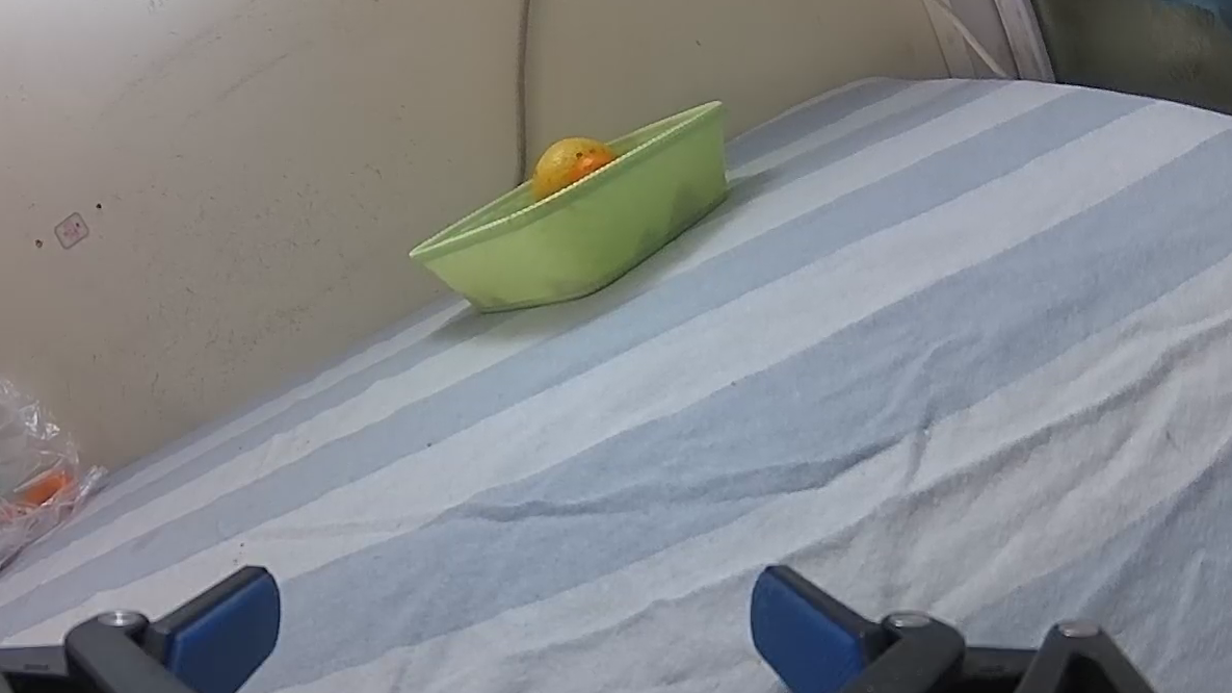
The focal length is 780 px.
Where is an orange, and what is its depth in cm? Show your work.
Location: (568, 153)
Opposite edges: (531, 181), (600, 142)
Size in the image = √((600 − 531)² + (181 − 142)²) = 79 px
Real size ≈ 5.2 cm
Depth = focal length × real size / size in the image = 780 × 5.2 / 79 = 51.3 cm
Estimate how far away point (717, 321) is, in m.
0.288
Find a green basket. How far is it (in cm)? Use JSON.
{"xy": [521, 251], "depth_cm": 38.2}
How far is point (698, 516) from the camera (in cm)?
20.0
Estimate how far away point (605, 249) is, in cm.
38.0
